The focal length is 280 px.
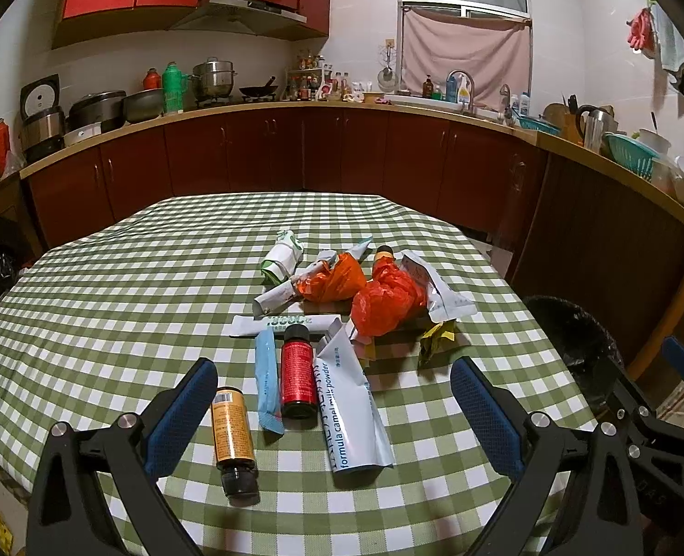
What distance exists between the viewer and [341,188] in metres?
1.970

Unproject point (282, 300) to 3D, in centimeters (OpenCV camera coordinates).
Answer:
(-5.5, 2.1, 25.6)

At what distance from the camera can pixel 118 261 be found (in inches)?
12.30

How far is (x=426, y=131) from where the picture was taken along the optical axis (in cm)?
147.3

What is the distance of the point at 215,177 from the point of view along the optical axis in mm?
1358

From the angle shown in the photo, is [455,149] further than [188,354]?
Yes

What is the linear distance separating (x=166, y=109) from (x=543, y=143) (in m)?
1.608

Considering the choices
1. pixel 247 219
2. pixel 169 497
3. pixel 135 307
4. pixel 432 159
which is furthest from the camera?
pixel 432 159

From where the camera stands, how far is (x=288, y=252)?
0.303 m

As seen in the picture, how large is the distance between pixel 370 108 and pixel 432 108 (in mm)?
582

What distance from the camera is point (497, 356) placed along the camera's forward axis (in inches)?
8.14

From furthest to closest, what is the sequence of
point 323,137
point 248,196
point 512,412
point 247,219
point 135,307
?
point 323,137, point 248,196, point 247,219, point 135,307, point 512,412

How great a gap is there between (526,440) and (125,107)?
1.541 metres

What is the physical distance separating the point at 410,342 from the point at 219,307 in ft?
0.582

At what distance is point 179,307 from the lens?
0.813 ft

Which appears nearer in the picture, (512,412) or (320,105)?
(512,412)

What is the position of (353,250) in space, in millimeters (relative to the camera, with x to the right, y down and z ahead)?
(13, -32, 330)

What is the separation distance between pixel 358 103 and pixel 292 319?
1.785 m

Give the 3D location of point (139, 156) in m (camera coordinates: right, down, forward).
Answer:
(-0.894, -0.547, 0.940)

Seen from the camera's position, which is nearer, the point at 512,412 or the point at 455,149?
the point at 512,412

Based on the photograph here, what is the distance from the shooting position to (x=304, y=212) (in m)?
0.476

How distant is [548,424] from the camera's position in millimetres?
59

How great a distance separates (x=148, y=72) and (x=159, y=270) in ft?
5.346
